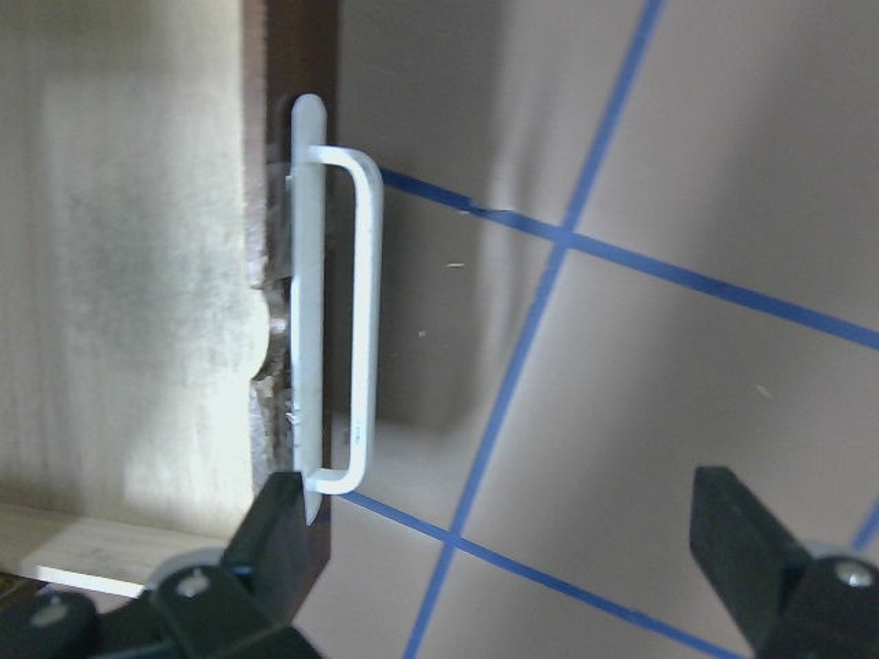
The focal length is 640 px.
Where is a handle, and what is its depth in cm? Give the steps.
Position in the image: (312, 154)
Edges: (336, 147), (338, 493)
Apparent size = √((338 - 336)² + (493 - 147)²) = 346 px
Physical size ≈ 16.2 cm
Distance from the camera = focal length × physical size / apparent size = 640 × 16.2 / 346 = 30.0 cm
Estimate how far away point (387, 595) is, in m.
0.502
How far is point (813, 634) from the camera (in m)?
0.080
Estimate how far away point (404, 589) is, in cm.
49.7
